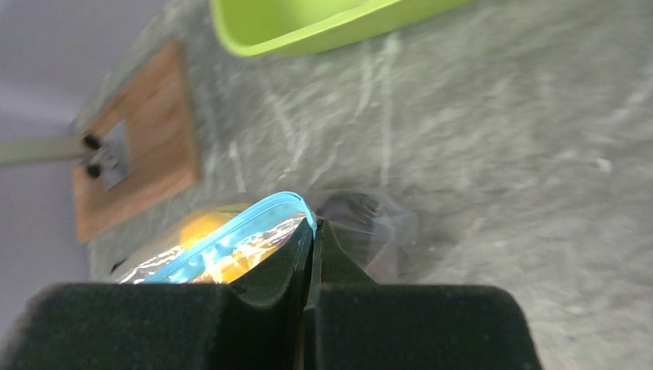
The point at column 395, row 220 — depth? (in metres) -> About 0.302 m from the camera.
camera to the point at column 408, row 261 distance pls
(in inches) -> Its depth is about 11.6 in.
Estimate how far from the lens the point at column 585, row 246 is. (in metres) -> It's roughly 0.222 m from the lens.
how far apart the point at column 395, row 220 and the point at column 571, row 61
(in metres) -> My estimate is 0.171 m.
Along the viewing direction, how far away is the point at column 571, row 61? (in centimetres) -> The camera is 22.7 cm from the point at column 571, row 61.
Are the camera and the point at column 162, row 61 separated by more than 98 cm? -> Nope
